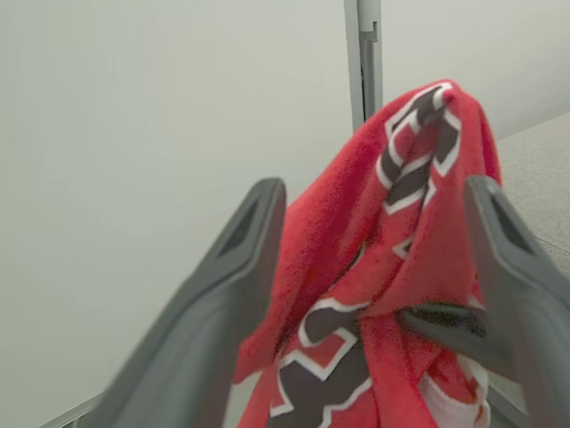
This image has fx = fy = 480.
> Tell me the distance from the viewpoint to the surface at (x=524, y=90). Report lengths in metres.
Approx. 1.004 m
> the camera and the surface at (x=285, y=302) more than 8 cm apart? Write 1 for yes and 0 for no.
1
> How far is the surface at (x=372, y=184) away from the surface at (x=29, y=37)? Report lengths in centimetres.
Approx. 53.1 cm
